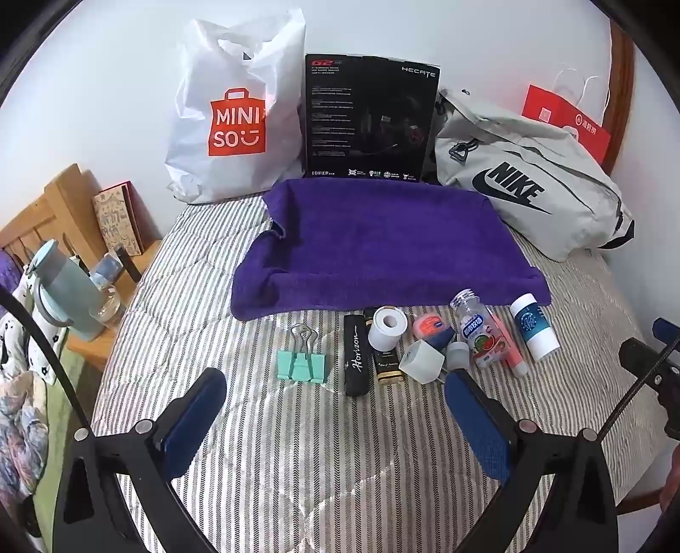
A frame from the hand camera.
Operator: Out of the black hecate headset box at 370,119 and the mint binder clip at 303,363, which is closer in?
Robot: mint binder clip
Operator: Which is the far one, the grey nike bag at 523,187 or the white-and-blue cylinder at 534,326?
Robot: grey nike bag
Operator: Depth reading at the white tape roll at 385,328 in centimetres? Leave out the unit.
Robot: 21.1
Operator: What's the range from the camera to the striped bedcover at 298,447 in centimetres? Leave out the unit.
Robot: 18.2
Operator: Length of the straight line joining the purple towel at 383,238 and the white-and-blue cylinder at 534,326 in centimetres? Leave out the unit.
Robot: 21.7
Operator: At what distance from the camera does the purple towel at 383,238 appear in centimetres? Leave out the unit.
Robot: 33.3
